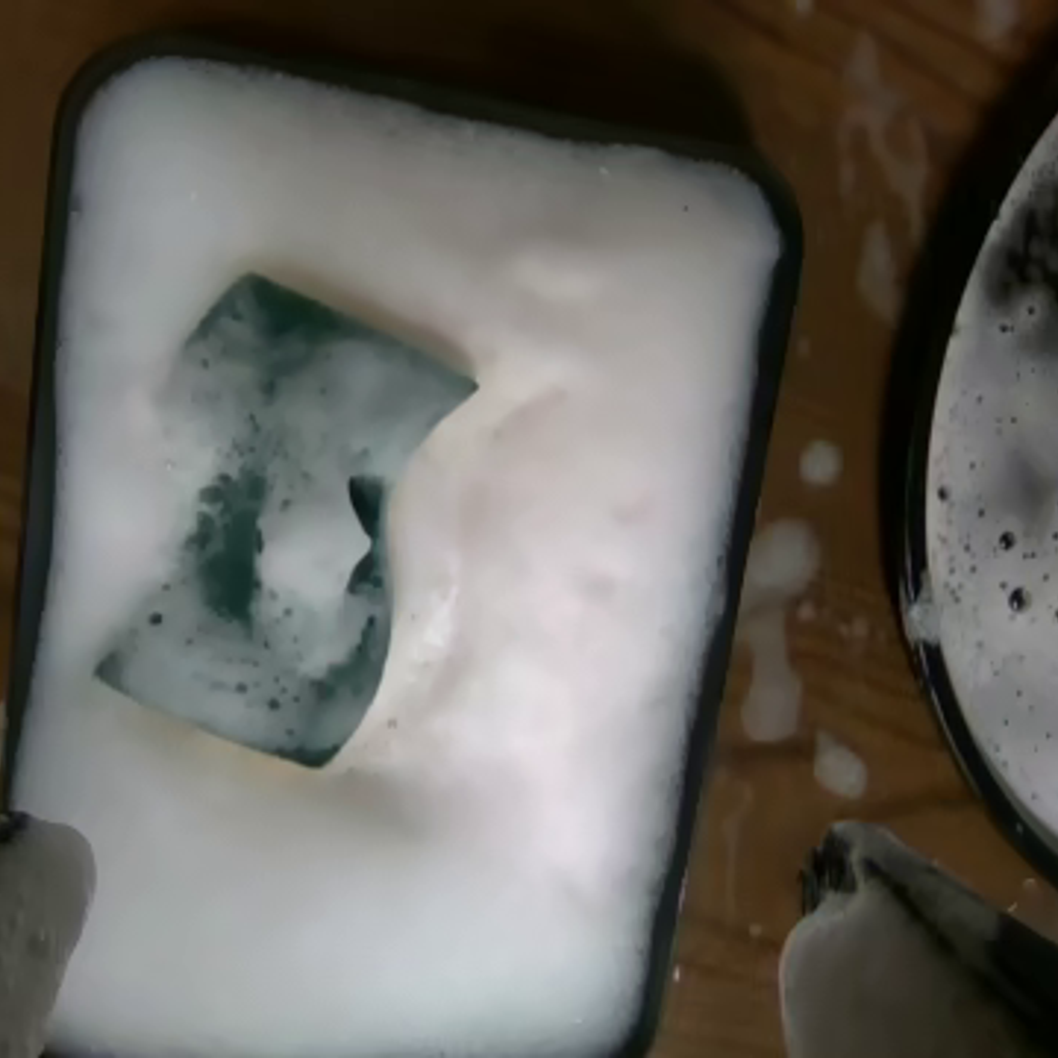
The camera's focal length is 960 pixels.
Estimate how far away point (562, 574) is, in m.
0.259
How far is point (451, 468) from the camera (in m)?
0.255
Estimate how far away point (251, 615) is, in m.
0.245
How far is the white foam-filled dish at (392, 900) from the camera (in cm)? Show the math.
Physical size ~ 18.0 cm
Opposite edges: (48, 545), (725, 604)
Size in pixels = sqrt((725 - 48)**2 + (604 - 545)**2) = 680 px
Depth = focal length * physical size / size in pixels = 960 * 18.0 / 680 = 25.4 cm
